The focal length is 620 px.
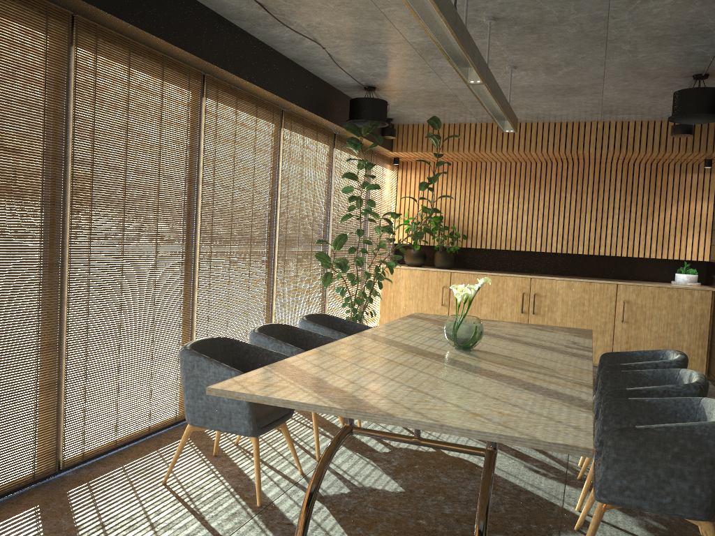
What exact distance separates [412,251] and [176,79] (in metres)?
5.88

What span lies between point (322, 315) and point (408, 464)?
193cm

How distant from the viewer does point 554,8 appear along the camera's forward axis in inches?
182

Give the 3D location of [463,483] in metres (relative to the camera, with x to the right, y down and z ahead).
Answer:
(0.76, 1.54, 4.43)

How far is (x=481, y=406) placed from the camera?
3.01 m

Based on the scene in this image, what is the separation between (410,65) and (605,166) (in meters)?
4.67

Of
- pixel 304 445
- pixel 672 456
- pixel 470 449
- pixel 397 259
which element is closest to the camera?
pixel 672 456

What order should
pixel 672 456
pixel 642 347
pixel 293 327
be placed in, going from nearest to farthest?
pixel 672 456 → pixel 293 327 → pixel 642 347

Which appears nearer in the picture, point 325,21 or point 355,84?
point 325,21

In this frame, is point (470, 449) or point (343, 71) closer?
point (470, 449)

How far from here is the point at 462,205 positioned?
10.4 m

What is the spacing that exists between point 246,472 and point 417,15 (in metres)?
3.21

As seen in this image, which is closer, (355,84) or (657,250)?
(355,84)

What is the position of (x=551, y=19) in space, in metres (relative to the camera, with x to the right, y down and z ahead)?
(1.51, -1.94, 4.83)

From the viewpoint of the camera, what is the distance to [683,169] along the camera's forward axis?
922cm

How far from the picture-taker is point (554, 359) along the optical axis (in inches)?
172

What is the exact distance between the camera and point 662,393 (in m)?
3.86

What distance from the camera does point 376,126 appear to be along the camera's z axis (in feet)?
23.9

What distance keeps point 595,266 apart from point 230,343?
23.5ft

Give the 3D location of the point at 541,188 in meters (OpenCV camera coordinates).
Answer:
(2.96, -1.27, 9.95)

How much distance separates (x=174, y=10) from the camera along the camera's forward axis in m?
4.59

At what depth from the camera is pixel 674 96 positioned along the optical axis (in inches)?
242

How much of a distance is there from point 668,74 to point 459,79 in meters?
2.07
